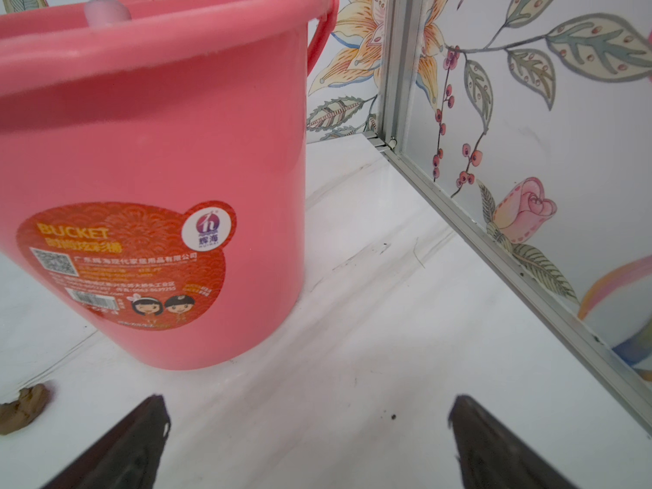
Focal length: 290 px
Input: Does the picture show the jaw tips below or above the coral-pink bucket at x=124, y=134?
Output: In the picture, the jaw tips are below the coral-pink bucket at x=124, y=134.
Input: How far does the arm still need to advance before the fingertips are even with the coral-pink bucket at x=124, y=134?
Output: About 1.3 in.
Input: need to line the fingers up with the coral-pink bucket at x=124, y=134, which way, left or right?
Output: My answer: left.
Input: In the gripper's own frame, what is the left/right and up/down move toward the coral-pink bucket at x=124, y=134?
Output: The gripper should go 2.3 in left and 3.0 in up.
